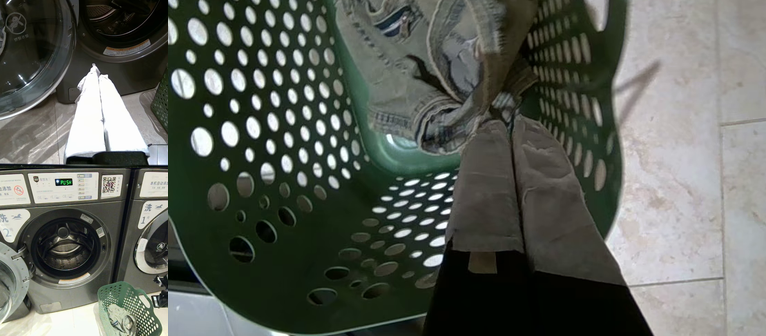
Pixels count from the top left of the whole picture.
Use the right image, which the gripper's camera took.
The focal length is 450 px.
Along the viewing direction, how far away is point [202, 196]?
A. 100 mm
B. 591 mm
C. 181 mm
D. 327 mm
D. 327 mm

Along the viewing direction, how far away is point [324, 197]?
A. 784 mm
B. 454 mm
B. 454 mm

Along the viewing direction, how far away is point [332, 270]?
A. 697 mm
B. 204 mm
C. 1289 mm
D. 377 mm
D. 377 mm

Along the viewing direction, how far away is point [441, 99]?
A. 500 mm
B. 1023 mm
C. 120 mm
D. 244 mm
A. 500 mm

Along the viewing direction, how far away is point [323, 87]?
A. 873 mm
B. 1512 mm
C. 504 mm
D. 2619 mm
C. 504 mm

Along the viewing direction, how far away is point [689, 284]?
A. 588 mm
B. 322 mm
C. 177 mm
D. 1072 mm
A. 588 mm

